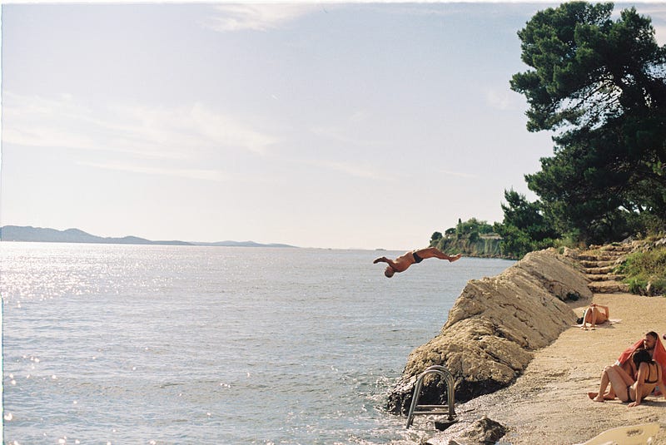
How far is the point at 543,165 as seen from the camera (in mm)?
35031

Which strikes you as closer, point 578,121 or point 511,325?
point 511,325

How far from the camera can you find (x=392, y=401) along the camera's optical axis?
12195 millimetres

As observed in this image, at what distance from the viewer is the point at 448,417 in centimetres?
980

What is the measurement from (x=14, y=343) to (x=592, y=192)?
1036 inches

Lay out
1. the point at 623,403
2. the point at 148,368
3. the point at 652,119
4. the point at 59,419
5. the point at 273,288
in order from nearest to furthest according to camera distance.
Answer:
the point at 623,403, the point at 59,419, the point at 148,368, the point at 652,119, the point at 273,288

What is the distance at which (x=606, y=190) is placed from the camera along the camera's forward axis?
99.0 feet

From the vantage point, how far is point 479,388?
35.6ft

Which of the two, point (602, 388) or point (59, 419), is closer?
point (602, 388)

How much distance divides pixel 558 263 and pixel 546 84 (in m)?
12.2

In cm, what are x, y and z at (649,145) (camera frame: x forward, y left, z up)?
(2667, -1335, 326)

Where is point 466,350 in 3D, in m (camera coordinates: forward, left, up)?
(11.58, -2.44, -2.35)

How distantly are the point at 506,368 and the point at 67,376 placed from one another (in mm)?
12834

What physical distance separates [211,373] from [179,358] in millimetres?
3553

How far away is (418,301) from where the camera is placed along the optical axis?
41562 millimetres

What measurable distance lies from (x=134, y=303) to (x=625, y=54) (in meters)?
35.7

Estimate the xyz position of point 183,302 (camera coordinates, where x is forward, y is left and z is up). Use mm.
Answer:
(46250, 10923, -5842)

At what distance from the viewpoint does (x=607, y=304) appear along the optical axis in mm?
20688

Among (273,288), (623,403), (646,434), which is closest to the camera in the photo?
(646,434)

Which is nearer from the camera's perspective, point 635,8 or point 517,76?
point 635,8

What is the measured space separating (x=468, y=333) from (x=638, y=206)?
28248mm

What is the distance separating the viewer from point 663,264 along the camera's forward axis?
23.9 meters

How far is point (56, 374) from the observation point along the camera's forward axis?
18.4 metres
